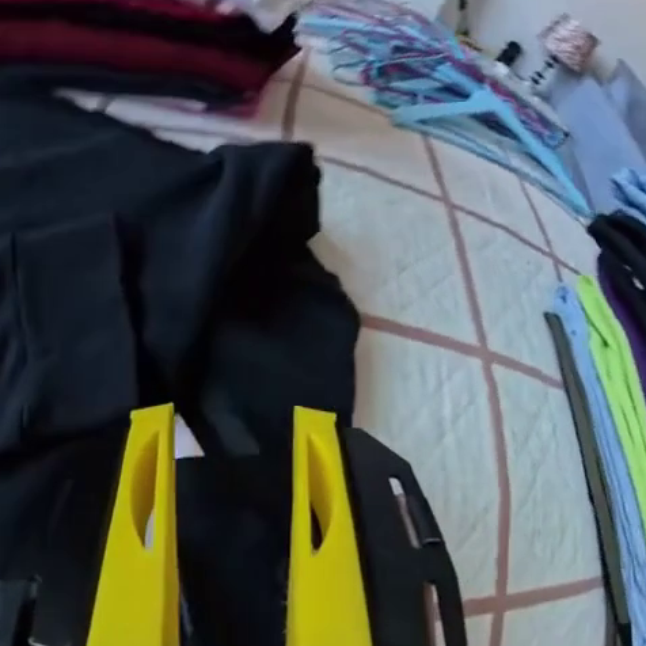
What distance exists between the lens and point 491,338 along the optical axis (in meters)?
0.332

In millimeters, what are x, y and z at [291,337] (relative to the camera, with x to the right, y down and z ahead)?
(-16, 7, 202)

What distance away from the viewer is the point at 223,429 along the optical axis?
17.5 cm

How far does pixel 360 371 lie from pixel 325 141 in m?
0.273

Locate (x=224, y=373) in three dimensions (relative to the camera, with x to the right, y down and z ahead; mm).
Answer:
(-47, 23, 181)

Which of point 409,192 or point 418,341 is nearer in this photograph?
point 418,341

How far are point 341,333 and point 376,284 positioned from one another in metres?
0.093

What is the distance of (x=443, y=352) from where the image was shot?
29.4 centimetres

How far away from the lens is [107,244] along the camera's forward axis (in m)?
0.194

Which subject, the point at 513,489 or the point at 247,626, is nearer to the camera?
the point at 247,626

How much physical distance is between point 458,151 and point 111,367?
550 millimetres

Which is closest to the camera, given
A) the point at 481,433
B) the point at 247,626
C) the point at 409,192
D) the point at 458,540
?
the point at 247,626

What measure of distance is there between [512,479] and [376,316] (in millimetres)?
158

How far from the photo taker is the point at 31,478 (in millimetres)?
127

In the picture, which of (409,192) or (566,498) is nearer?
(566,498)

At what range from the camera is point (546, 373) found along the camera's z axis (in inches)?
13.83

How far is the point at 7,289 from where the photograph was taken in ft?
0.543

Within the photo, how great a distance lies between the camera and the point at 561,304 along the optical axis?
16.02 inches

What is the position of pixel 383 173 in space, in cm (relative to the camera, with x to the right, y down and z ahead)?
(6.7, -16.0, 40.9)

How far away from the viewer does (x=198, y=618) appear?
0.119 meters

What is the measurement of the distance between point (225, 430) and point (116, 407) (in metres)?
0.054

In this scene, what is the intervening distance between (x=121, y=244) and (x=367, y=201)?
9.18 inches

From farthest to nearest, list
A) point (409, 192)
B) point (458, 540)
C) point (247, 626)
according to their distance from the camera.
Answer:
point (409, 192) → point (458, 540) → point (247, 626)
